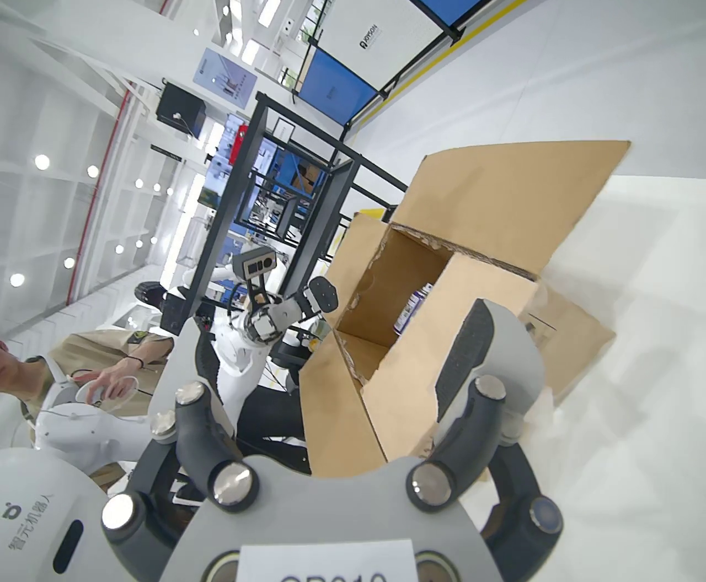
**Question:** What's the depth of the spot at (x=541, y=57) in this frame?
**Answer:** 127.8 cm from the camera.

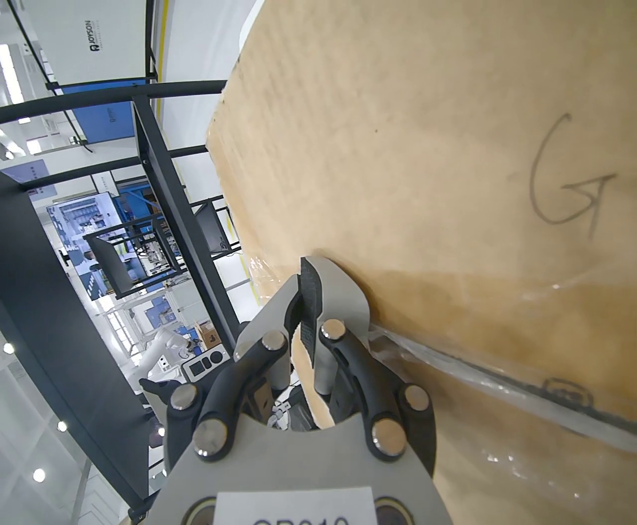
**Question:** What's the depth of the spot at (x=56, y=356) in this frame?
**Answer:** 45.0 cm from the camera.

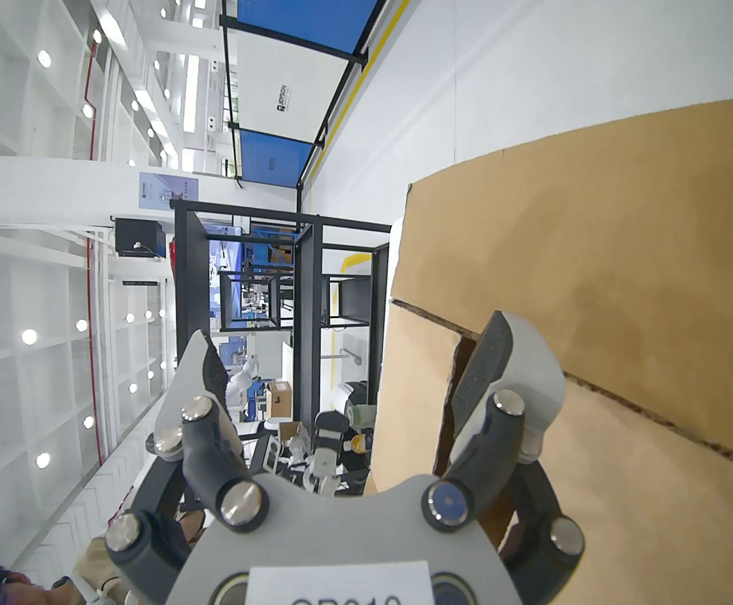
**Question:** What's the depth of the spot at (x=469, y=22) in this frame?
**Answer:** 118.3 cm from the camera.

